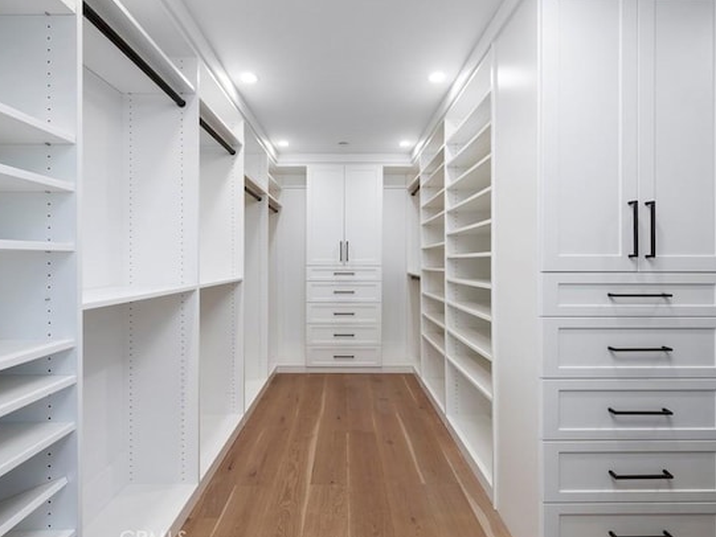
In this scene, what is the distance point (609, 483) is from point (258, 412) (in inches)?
99.5

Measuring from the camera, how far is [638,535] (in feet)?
4.86

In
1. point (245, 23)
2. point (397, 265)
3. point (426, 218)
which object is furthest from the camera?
point (397, 265)

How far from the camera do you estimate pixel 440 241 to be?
12.6ft

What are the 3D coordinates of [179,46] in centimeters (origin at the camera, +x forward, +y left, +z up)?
(203, 88, 110)

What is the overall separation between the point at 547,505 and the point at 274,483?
1.38m

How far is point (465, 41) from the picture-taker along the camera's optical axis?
2177mm

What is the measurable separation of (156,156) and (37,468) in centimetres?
144

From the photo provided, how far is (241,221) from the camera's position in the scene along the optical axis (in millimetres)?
2871

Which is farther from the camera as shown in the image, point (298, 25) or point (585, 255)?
point (298, 25)

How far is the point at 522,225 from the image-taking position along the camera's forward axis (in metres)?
1.65

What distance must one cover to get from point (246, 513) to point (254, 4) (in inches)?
93.3

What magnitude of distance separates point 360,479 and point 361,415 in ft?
3.19

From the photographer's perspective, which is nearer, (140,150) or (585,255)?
(585,255)

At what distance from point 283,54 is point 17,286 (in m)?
1.82

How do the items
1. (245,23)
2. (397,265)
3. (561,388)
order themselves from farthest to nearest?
1. (397,265)
2. (245,23)
3. (561,388)

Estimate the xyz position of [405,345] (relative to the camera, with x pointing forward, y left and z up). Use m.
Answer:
(4.74, -0.56, -0.90)

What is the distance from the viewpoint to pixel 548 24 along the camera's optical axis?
1.48 metres

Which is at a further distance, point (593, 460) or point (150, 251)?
point (150, 251)

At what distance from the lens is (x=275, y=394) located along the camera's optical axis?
147 inches

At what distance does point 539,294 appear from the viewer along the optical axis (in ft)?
4.86

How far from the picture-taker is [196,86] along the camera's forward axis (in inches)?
81.1

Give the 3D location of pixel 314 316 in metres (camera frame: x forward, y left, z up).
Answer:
(4.38, 0.47, -0.52)
